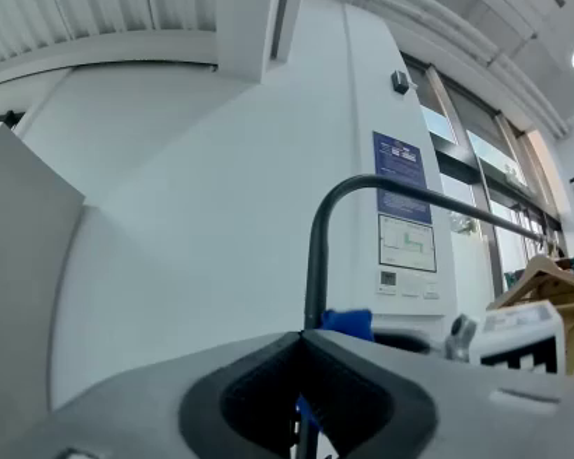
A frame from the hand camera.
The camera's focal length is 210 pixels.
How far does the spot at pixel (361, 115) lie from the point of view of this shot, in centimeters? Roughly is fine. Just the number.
99

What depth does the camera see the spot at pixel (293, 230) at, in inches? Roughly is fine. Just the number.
29

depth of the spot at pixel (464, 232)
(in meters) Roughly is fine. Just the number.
1.30

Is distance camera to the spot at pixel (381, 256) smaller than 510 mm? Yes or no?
No.

